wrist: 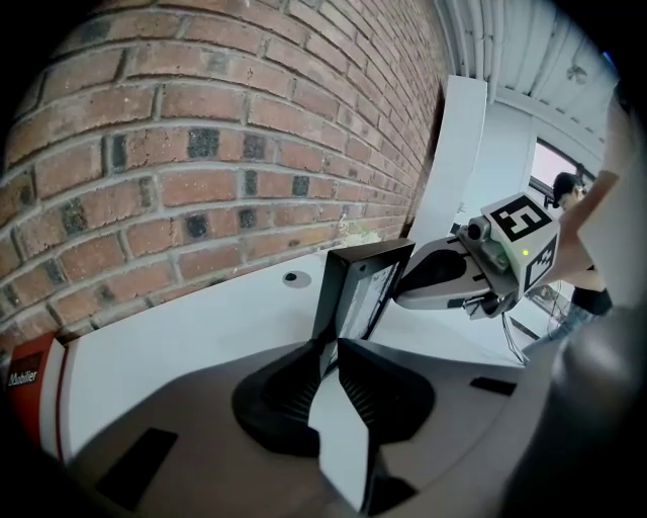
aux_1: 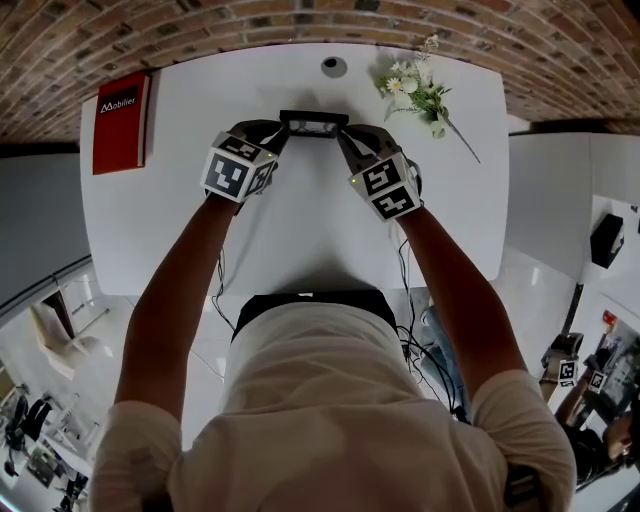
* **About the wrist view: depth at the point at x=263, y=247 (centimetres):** 29.4
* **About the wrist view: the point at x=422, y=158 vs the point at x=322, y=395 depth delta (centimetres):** 62.6
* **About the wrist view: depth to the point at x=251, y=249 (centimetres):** 27.5
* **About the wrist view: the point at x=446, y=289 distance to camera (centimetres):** 13.4
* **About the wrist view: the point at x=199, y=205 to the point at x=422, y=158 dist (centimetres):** 113.5
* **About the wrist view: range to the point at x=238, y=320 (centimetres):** 19.8
